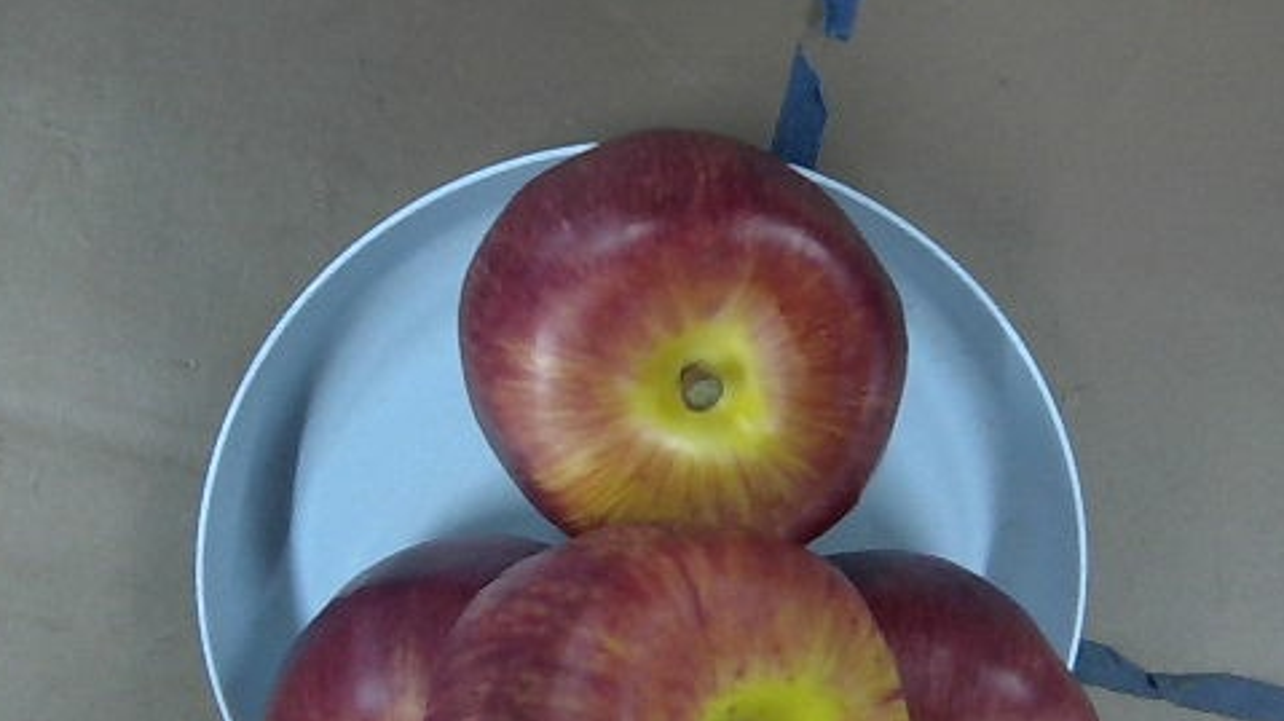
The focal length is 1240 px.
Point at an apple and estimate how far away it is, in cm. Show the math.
Position in the image: (684, 333)
Edge pixels: (459, 325), (903, 340)
Size in pixels = √((903 - 459)² + (340 - 325)²) = 444 px
True size ≈ 7.4 cm
Distance from the camera = focal length · true size / size in pixels = 1240 · 7.4 / 444 = 20.7 cm
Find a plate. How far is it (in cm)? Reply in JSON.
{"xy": [349, 454], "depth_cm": 26.4}
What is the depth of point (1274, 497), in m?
0.275
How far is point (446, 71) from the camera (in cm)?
25.4
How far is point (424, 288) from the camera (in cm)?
25.4
